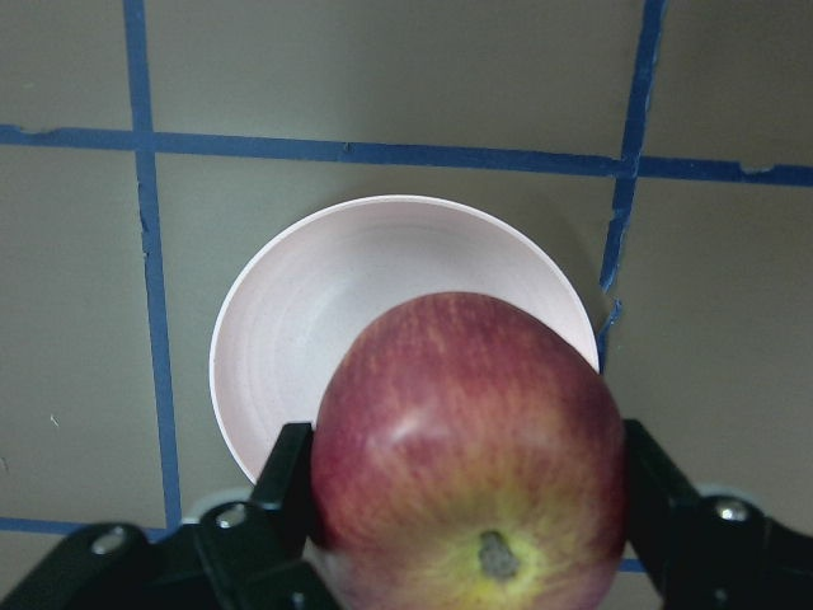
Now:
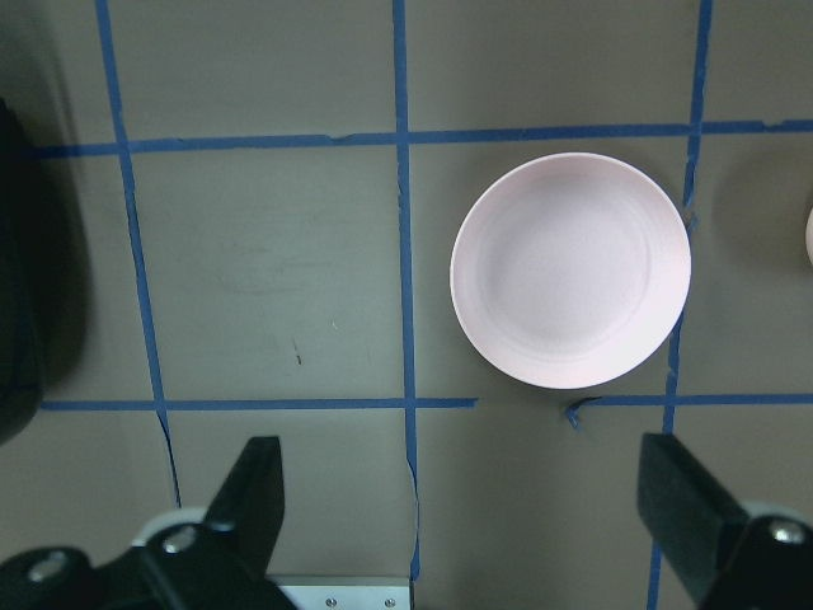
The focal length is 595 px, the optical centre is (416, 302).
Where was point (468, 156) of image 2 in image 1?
[254, 180]
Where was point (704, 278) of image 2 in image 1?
[624, 400]
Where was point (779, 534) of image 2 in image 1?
on the gripper
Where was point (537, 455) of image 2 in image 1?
out of view
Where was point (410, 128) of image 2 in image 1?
[157, 127]
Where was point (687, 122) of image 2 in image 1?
[616, 155]
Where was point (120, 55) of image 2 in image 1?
out of view
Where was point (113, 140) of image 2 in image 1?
out of view
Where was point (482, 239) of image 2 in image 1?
[270, 317]
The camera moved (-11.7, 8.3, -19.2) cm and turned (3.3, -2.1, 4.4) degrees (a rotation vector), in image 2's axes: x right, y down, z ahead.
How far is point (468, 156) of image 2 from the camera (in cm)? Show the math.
In image 1: (254, 180)
Lens distortion: small
With the camera's turn undone = (254, 180) rotated by (-3.3, 2.1, -4.4) degrees = (271, 228)
Disparity in x = 271 − 468 = -197 px
Pixels from centre = 271 − 416 = -145 px
Depth = (focal length × move right − pixels from centre × move ahead) ÷ disparity = (595 × (-11.7) − (-145) × (-19.2)) ÷ (-197) = (-6961.5 − 2784) ÷ (-197) = -9745.5 ÷ (-197) = 49.5 cm
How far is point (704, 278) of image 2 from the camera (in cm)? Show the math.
In image 1: (624, 400)
Lens distortion: small
With the camera's turn undone = (624, 400) rotated by (-3.3, 2.1, -4.4) degrees = (660, 420)
Disparity in y = 420 − 278 = 142 px
Pixels from centre = 420 − 302 = 118 px
Depth = (focal length × move down − pixels from centre × move ahead) ÷ disparity = (595 × 8.3 − 118 × (-19.2)) ÷ 142 = (4938.5 − (-2265.6)) ÷ 142 = 7204.1 ÷ 142 = 50.7 cm
